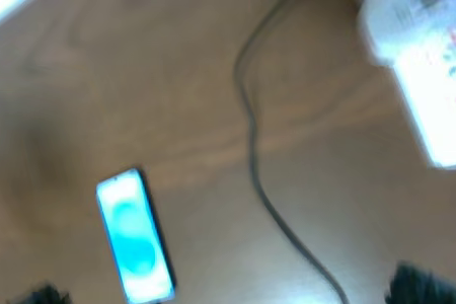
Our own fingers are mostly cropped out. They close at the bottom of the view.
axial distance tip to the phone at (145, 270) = 0.252 m
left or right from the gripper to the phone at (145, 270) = Left
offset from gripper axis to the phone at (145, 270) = Left 0.085 m; down 0.198 m
